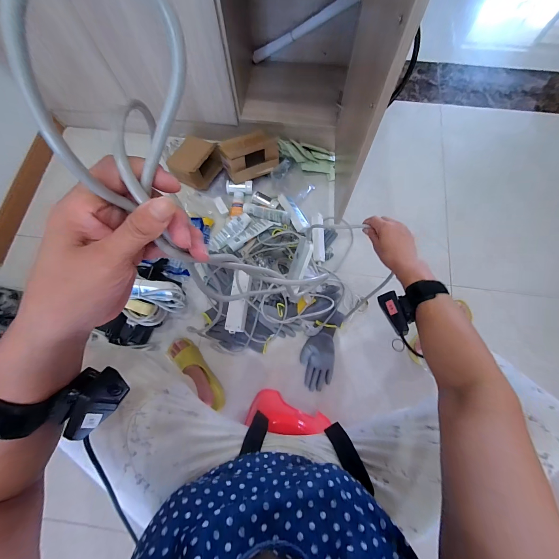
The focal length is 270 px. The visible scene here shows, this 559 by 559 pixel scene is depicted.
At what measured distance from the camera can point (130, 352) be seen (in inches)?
17.93

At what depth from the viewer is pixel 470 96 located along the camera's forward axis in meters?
1.135

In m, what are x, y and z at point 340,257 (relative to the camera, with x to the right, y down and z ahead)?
(0.215, -0.078, 0.947)

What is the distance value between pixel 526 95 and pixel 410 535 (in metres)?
1.646

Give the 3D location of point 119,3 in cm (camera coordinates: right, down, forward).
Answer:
(-41.3, -71.1, 68.7)

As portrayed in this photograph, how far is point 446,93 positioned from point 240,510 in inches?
61.57

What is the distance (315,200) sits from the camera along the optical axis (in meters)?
0.994

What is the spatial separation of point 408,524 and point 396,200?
3.042 feet

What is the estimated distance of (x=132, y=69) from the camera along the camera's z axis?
811 mm

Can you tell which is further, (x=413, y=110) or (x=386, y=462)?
(x=413, y=110)

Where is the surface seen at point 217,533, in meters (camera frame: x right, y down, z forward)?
(-0.059, 0.243, 0.256)

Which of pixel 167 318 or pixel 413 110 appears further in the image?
pixel 413 110

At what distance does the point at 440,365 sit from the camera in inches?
13.75

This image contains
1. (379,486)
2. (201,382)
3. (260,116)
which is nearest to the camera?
(379,486)

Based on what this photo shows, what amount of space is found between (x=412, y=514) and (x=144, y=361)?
495mm

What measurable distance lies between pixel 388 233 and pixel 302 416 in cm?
52.4

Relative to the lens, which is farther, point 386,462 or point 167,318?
point 167,318

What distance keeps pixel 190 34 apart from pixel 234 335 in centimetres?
84.3

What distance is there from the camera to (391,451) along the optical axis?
16.89 inches

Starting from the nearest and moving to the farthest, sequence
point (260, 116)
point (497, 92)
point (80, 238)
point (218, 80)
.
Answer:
point (80, 238), point (218, 80), point (260, 116), point (497, 92)

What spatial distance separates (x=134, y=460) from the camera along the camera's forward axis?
38.3 cm

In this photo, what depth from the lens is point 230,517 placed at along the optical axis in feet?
0.872

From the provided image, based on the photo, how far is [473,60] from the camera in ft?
4.490
